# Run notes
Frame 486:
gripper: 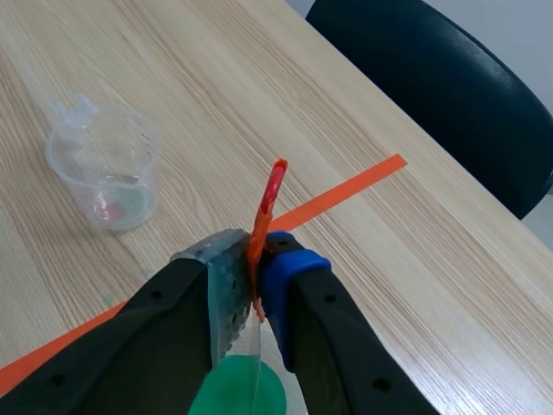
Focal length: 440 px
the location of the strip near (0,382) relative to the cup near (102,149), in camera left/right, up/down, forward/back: 2.5 cm left, 21.0 cm down and 12.8 cm back
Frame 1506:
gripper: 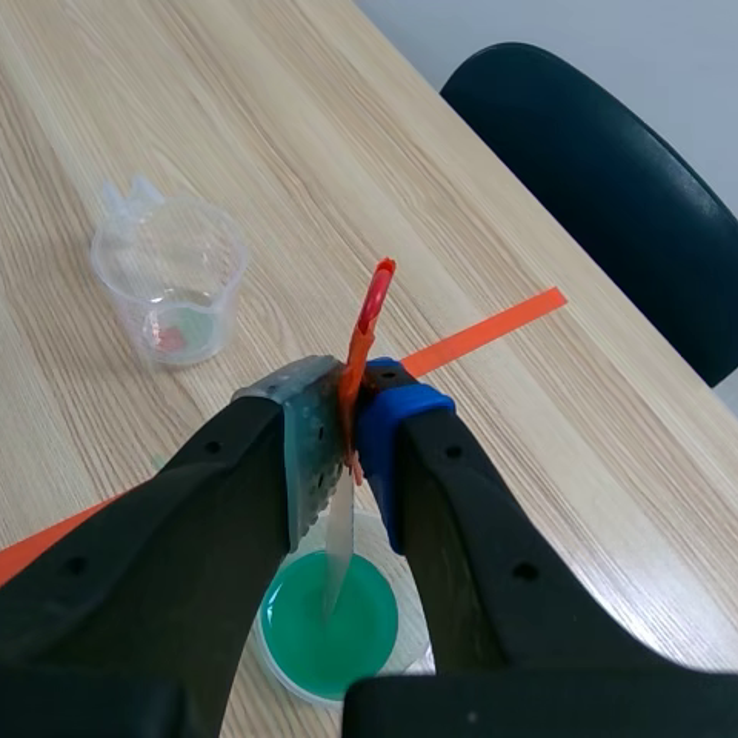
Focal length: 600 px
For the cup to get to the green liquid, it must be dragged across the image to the right.
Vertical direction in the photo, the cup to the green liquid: down.
